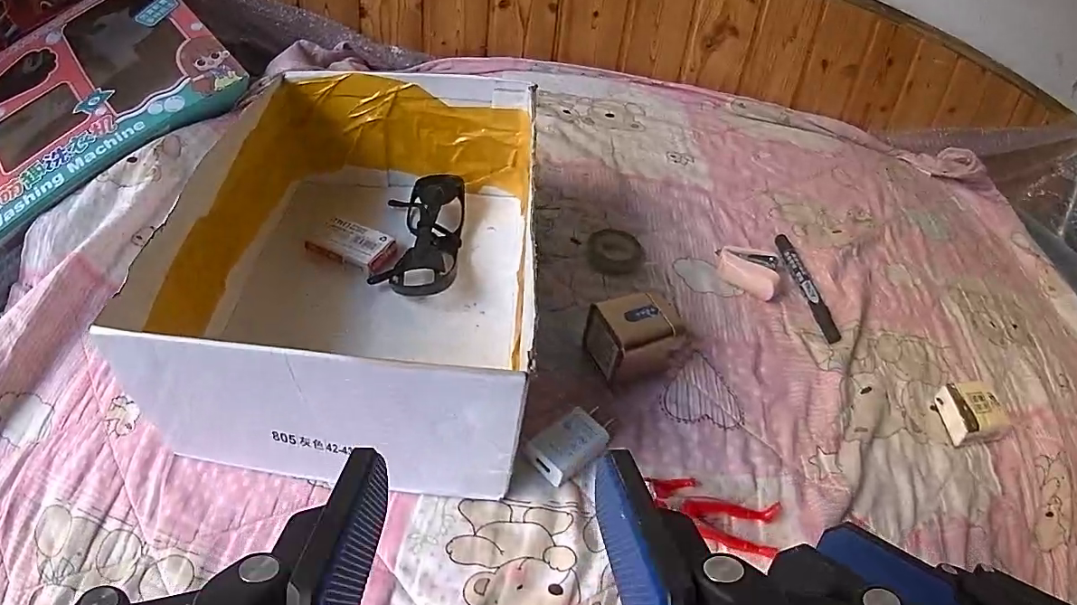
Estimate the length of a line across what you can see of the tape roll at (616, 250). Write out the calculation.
Physical size ≈ 5.0 cm
Edge pixels: (587, 251), (644, 251)
Apparent size = 644 − 587 = 57 px
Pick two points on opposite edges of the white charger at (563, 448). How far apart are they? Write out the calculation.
Physical size ≈ 4.9 cm
Edge pixels: (535, 468), (600, 423)
Apparent size = √((600 − 535)² + (468 − 423)²) = 79 px
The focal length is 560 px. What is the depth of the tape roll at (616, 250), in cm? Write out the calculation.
Depth = focal length × physical size / apparent size = 560 × 5.0 / 57 = 49.1 cm
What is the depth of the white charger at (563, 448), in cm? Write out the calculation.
Depth = focal length × physical size / apparent size = 560 × 4.9 / 79 = 34.7 cm
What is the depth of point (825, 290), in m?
0.453
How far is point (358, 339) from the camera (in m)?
0.390
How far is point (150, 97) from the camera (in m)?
0.496
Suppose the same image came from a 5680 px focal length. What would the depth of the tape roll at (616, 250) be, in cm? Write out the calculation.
Depth = focal length × physical size / apparent size = 5680 × 5.0 / 57 = 498.2 cm
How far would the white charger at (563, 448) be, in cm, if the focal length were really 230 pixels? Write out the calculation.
Depth = focal length × physical size / apparent size = 230 × 4.9 / 79 = 14.3 cm
